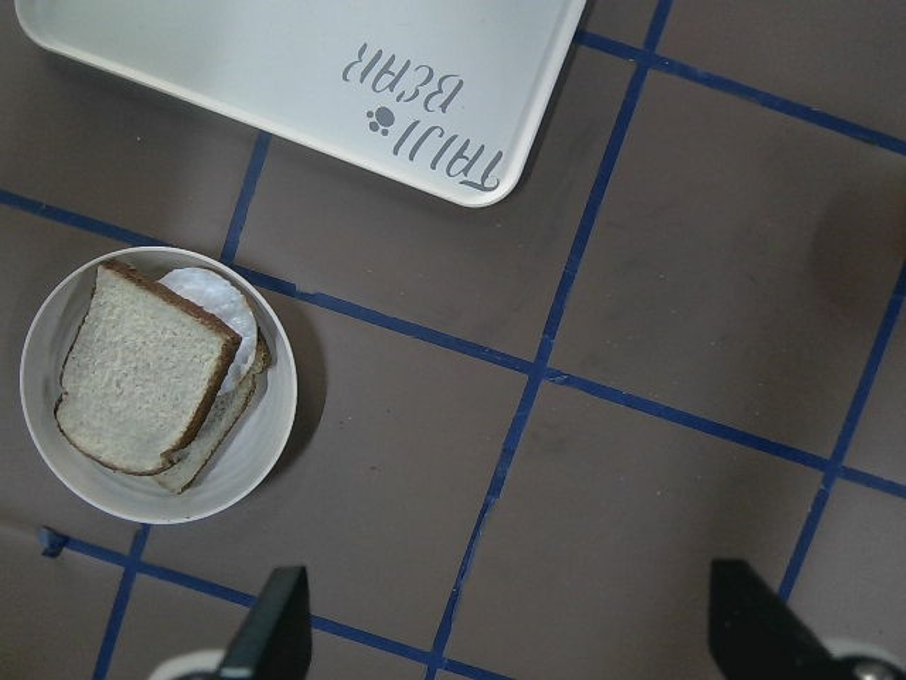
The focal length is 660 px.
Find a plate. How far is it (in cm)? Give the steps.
Location: (249, 452)
Endpoints: (20, 385), (296, 385)
Apparent size = 296 − 20 = 276 px
Actual size ≈ 20.1 cm
Depth = focal length × actual size / apparent size = 660 × 20.1 / 276 = 48.1 cm
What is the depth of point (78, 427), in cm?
47.0
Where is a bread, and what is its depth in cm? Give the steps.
Location: (149, 357)
Endpoints: (72, 345), (210, 408)
Apparent size = √((210 − 72)² + (408 − 345)²) = 152 px
Actual size ≈ 10.8 cm
Depth = focal length × actual size / apparent size = 660 × 10.8 / 152 = 46.9 cm
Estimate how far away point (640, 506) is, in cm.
49.9
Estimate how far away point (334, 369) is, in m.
0.492
